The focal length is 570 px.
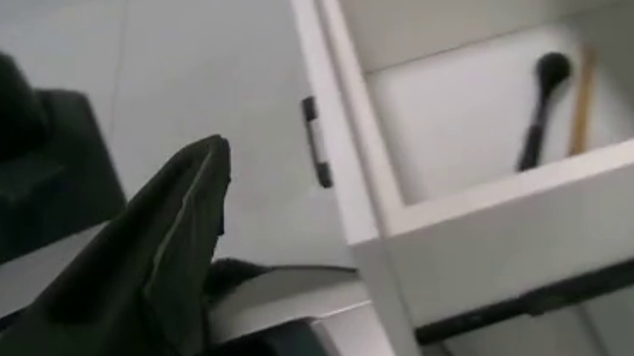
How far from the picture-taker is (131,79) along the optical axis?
1.39 meters

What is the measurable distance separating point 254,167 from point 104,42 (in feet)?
2.17

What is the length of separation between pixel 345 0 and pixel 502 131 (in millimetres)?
204

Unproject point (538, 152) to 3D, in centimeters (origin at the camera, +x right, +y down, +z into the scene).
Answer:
(21.1, -2.5, 51.5)

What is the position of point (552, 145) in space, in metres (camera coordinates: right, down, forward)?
(0.234, -0.033, 0.534)

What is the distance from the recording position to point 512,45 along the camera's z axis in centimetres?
59.9

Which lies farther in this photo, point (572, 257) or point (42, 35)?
point (42, 35)

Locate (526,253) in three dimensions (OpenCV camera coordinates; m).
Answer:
(0.144, 0.052, 0.372)

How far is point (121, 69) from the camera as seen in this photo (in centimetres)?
142.0

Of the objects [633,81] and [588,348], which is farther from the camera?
[588,348]

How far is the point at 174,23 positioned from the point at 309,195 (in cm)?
69.9

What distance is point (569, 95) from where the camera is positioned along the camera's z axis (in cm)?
55.3

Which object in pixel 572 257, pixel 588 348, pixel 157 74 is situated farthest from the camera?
pixel 157 74

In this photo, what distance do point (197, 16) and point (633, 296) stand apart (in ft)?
4.14

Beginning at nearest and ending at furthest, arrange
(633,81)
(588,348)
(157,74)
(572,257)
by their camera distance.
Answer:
(572,257), (633,81), (588,348), (157,74)

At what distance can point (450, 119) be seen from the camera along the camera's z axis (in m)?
0.58

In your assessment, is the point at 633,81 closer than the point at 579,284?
No

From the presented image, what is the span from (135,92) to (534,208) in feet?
3.86

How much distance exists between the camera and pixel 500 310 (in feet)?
1.39

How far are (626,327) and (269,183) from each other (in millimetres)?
694

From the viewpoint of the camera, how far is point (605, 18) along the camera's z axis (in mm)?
577

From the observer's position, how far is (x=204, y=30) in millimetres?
1434

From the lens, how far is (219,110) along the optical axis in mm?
1237
